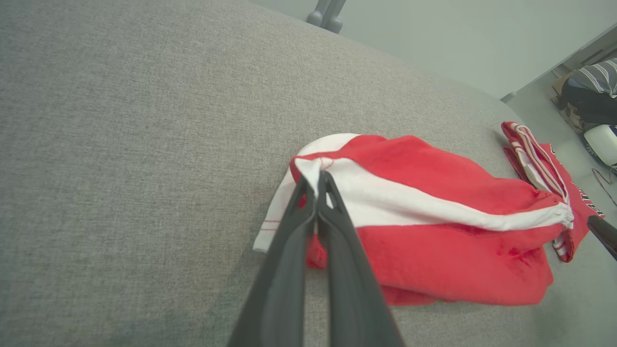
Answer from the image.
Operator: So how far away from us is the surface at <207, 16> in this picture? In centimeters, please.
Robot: ~22.2 centimeters.
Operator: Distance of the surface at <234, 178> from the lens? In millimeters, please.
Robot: ~155 millimeters.
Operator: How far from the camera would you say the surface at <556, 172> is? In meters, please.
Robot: ~0.330 meters.
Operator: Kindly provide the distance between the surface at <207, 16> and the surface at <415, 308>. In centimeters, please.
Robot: ~31.0 centimeters.
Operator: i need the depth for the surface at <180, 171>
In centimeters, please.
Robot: ~14.3 centimeters.
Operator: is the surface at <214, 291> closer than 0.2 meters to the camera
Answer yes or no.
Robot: Yes.
